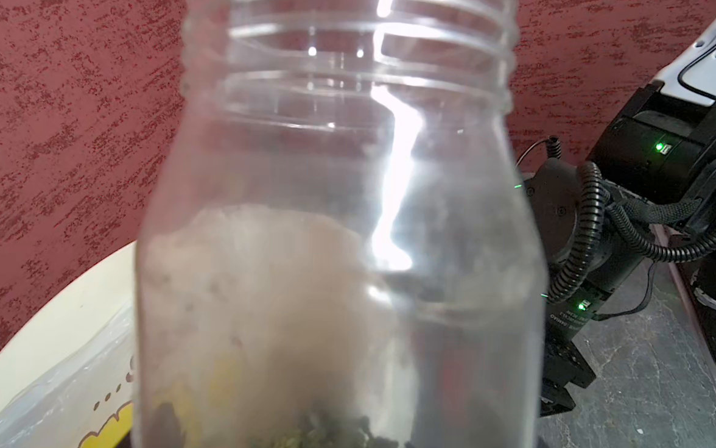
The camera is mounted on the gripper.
<question>how far is pixel 77,341 from pixel 49,415 in real life
[m] Return JSON.</question>
<answer>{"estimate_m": 0.05}</answer>
<question>What depth does the camera see pixel 49,415 at? [m] Return JSON.</question>
<answer>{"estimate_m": 0.25}</answer>
<question>How far from the camera would you say pixel 664,6 is? [m] Return JSON.</question>
<answer>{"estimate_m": 0.64}</answer>
<question>Of pixel 598,380 and pixel 77,341, which sits deeper in the scene? Return JSON.</question>
<answer>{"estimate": "pixel 598,380"}</answer>
<question>Is pixel 713,393 more remote from the camera than pixel 672,119? Return JSON.</question>
<answer>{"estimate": true}</answer>
<question>Find the depth of pixel 125,303. [m] Return JSON.</question>
<answer>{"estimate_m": 0.32}</answer>
<question>Could you tell me how far apart pixel 664,6 and pixel 672,119 really are? [m] Return JSON.</question>
<answer>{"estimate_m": 0.48}</answer>
